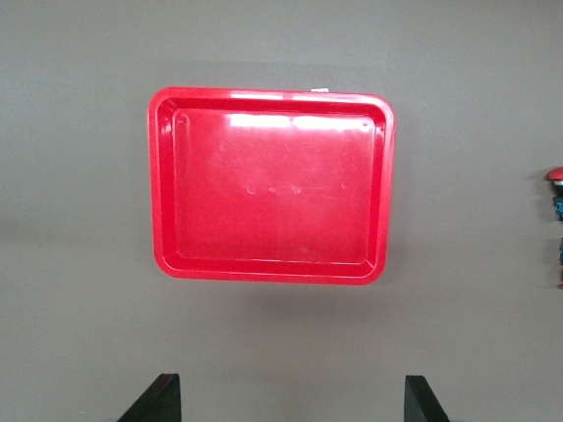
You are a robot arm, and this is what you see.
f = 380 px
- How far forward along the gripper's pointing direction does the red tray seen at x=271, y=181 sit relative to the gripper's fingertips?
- Estimated 15.6 in.
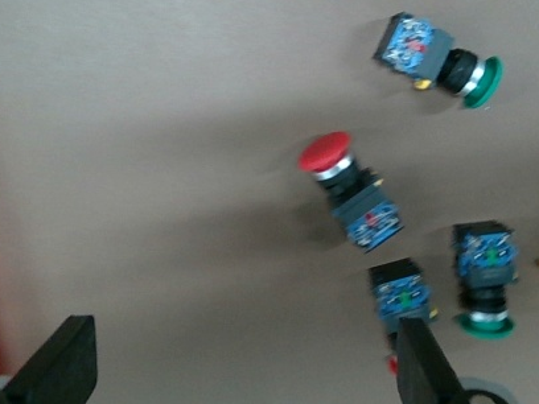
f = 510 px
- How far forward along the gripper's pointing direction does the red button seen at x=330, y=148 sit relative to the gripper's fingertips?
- Estimated 6.7 in.
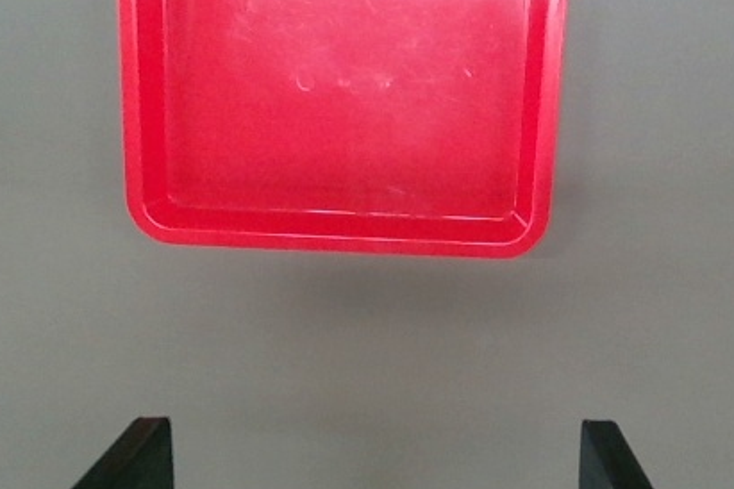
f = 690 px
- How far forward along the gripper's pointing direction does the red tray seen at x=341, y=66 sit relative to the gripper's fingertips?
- Estimated 15.5 in.
